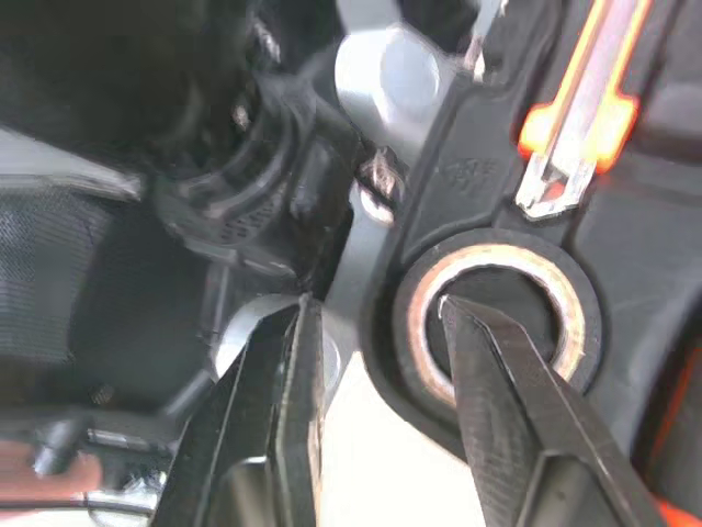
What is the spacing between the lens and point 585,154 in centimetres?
12.3

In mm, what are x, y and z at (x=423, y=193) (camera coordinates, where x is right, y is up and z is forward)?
(23, 23, 138)

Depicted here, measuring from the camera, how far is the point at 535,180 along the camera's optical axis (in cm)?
12.3

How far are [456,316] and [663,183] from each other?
7.2 cm

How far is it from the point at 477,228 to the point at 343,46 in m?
0.269

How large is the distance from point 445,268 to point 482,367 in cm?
5.4

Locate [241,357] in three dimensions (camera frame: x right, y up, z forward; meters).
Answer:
(-0.019, -0.016, 0.073)

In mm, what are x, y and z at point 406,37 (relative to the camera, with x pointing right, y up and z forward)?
(44, 181, 341)

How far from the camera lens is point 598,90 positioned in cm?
12.5

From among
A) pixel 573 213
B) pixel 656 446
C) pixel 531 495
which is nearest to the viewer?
pixel 531 495

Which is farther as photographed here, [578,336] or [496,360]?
[578,336]

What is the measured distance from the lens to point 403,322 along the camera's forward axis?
13.1 cm

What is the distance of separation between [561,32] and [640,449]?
0.421 feet

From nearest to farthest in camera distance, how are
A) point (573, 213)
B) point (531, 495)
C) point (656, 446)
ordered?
1. point (531, 495)
2. point (656, 446)
3. point (573, 213)

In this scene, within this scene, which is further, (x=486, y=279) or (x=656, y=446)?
(x=486, y=279)

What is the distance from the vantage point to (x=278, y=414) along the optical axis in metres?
0.063

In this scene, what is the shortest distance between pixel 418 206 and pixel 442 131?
0.091ft

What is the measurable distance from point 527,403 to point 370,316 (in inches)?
2.88

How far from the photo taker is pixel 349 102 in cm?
33.7

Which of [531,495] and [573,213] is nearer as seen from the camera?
[531,495]

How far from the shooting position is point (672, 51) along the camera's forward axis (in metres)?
0.118

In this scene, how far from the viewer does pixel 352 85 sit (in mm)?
329

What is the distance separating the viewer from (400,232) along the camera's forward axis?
13.6 centimetres
